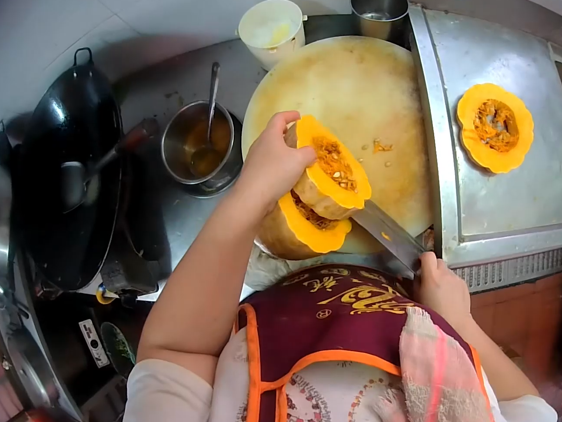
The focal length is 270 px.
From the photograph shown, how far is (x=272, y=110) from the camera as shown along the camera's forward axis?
45.1 cm

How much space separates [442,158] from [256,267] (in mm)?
382

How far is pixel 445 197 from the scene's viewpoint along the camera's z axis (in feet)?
1.16

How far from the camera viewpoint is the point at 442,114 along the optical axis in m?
0.34

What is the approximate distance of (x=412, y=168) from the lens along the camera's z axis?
1.349 ft

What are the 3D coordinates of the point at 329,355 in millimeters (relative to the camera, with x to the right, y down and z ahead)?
(31, 102, 168)

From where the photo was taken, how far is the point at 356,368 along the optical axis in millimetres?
182

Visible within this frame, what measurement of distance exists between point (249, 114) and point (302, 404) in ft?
1.45

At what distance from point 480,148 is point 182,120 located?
21.33 inches

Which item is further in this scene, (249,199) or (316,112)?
(316,112)

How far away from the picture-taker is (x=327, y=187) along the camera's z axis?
31.3 cm

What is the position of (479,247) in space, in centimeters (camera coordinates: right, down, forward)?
(31.8, 5.8, 34.5)

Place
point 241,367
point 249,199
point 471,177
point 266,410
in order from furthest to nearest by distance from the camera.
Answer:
point 471,177, point 249,199, point 241,367, point 266,410

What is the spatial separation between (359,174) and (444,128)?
15.9 cm

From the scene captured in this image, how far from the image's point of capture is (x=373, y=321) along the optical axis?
0.681 ft

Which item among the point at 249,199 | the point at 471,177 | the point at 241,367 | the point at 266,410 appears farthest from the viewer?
the point at 471,177

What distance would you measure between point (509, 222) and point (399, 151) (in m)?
0.24

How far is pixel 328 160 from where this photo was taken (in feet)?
1.26

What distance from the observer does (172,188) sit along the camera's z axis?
0.58 m

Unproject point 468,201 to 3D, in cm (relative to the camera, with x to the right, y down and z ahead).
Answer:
(30.2, -1.8, 35.8)

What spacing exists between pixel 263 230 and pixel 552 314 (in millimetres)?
1907

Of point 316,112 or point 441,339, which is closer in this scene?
point 441,339
